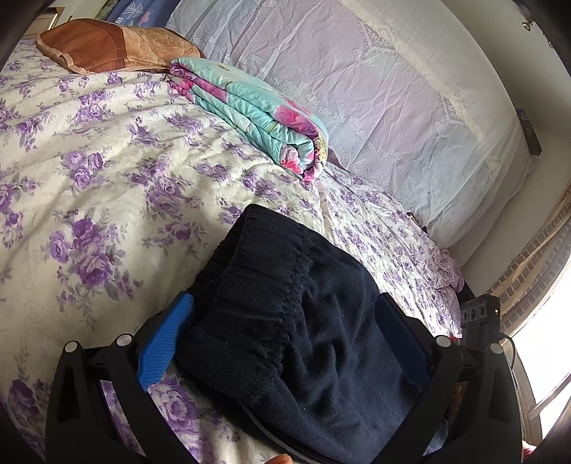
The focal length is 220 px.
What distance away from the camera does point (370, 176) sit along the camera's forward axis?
82.1 centimetres

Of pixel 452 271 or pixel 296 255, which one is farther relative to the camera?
pixel 452 271

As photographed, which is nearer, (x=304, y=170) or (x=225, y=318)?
(x=225, y=318)

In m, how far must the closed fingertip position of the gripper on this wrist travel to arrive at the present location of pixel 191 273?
0.062

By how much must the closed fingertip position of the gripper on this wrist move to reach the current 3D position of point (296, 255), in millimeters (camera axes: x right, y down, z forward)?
(7, -22, 1)

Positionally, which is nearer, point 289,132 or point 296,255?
point 296,255

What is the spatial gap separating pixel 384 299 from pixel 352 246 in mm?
348

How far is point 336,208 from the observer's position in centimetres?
53.4

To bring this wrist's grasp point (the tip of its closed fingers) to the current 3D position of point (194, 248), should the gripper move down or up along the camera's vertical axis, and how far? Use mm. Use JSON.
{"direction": "up", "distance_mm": 24}

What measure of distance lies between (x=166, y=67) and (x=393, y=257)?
2.740ft

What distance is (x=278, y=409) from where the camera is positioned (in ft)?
0.243

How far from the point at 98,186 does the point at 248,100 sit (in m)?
0.379

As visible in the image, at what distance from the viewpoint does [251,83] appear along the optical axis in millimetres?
421

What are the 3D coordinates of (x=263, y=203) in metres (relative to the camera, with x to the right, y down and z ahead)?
(-0.025, -0.038, 0.270)

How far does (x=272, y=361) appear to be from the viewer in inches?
3.44

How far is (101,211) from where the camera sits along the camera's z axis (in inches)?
3.97

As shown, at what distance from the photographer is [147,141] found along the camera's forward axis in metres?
0.189

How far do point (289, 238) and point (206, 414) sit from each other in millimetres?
113

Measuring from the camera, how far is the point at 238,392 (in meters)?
0.074

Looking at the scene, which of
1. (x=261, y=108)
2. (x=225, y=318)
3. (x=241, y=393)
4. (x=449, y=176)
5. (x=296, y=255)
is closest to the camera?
(x=241, y=393)

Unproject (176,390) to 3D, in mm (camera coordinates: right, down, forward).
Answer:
(-52, 75, 77)

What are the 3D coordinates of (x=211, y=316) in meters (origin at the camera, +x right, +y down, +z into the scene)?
(-0.034, 0.039, 0.095)

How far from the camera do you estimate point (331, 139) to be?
79.2cm

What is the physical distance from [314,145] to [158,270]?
0.399m

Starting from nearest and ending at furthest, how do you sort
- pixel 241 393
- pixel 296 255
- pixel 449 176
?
pixel 241 393 → pixel 296 255 → pixel 449 176

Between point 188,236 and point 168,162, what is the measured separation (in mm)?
91

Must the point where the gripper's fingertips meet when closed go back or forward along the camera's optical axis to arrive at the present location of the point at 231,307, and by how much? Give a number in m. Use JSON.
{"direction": "back", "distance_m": 0.031}
